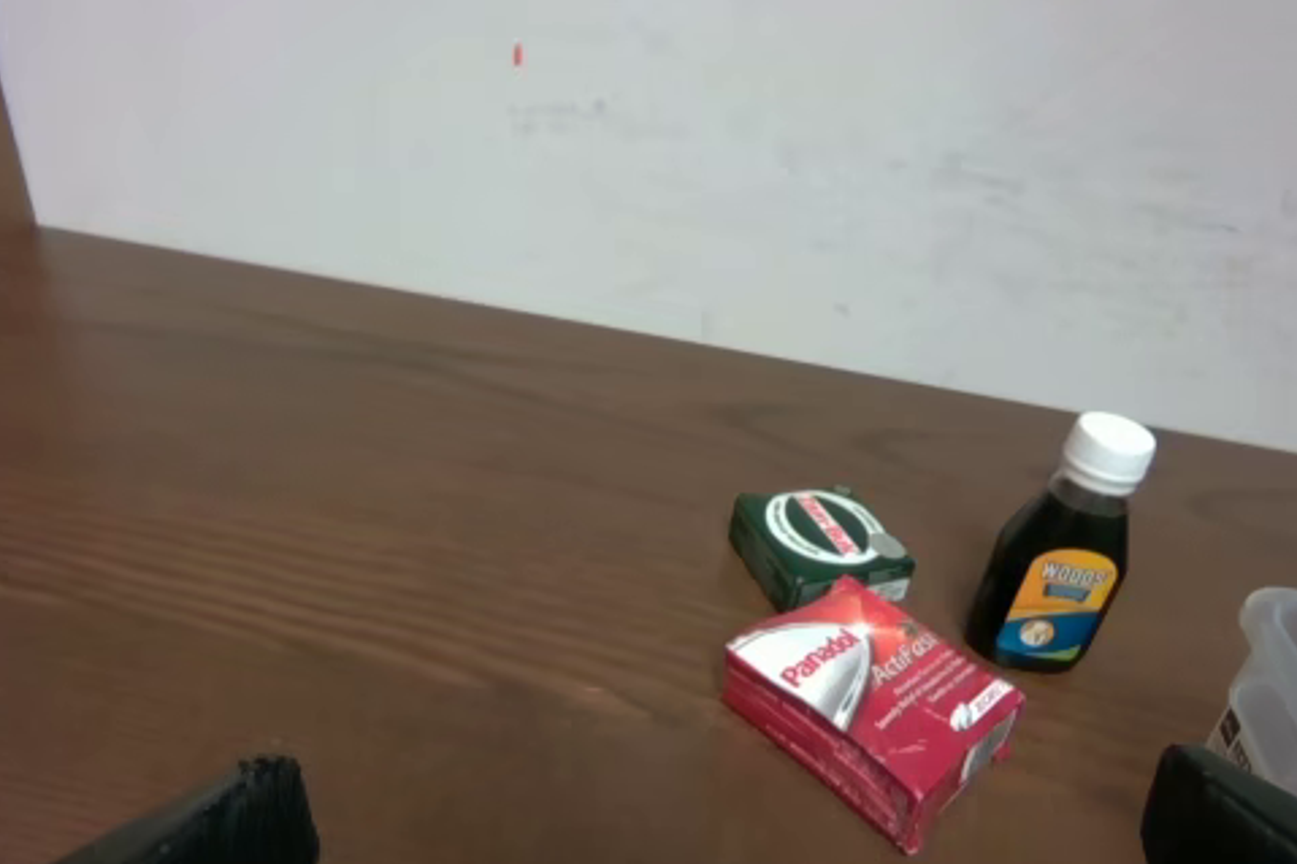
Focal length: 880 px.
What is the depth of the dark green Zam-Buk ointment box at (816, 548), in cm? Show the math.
Real span ≈ 7.3 cm
Endpoints: (738, 553), (901, 544)
Span in pixels = sqrt((901 - 738)^2 + (553 - 544)^2) = 163 px
Depth = focal length * real span / span in pixels = 880 * 7.3 / 163 = 39.4 cm
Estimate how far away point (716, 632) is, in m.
0.367
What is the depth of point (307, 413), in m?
0.470
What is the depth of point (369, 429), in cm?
46.6
